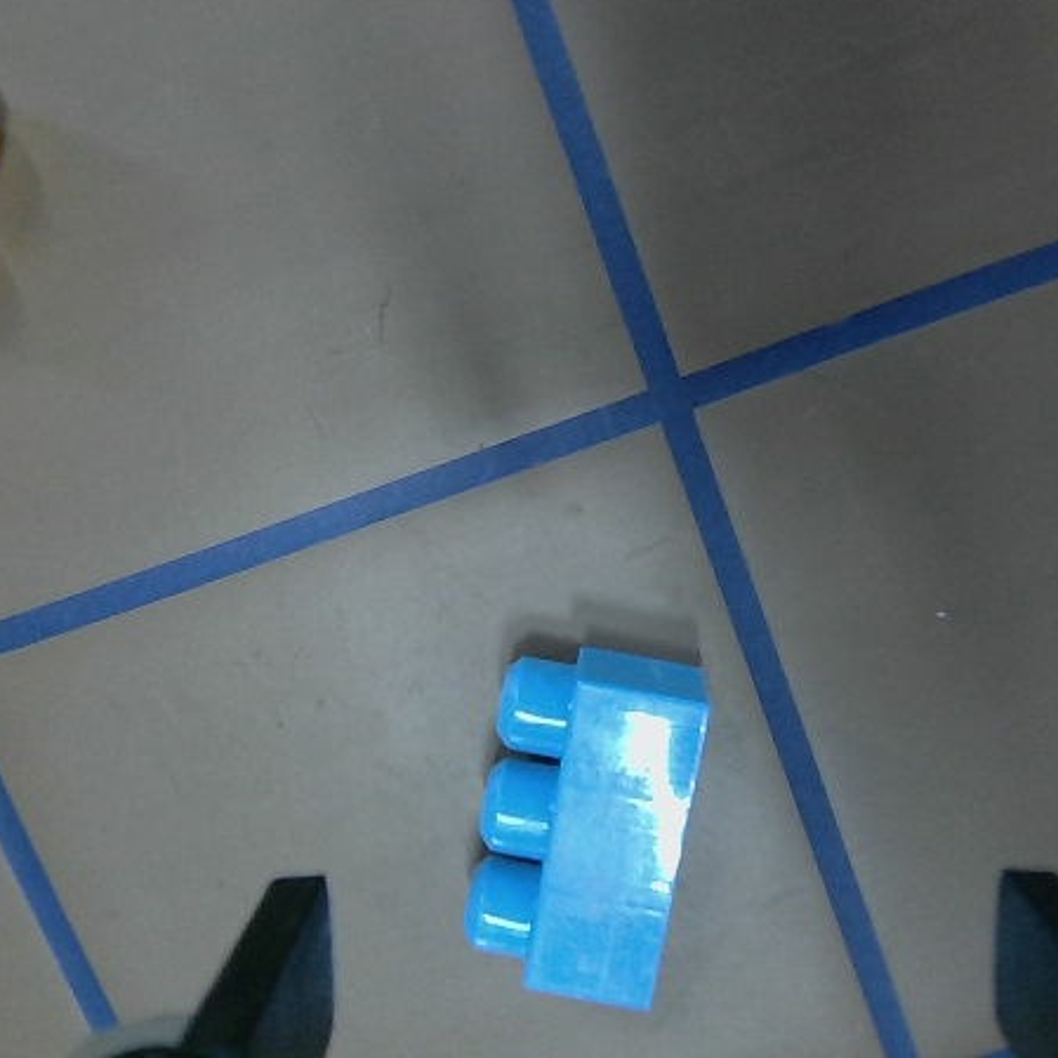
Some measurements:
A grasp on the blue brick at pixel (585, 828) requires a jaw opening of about 5.7 cm.
